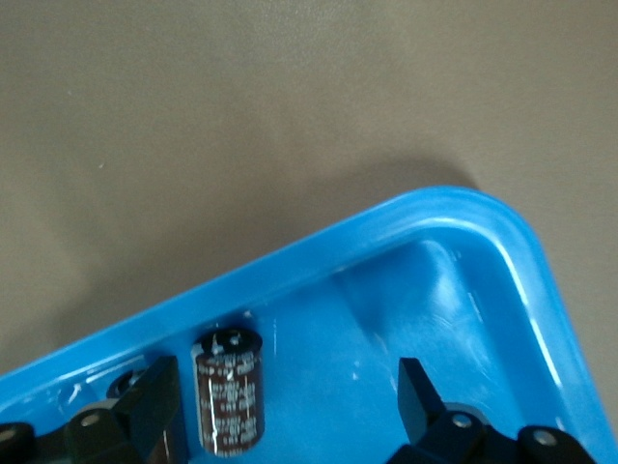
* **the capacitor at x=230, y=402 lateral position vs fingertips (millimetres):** 23 left
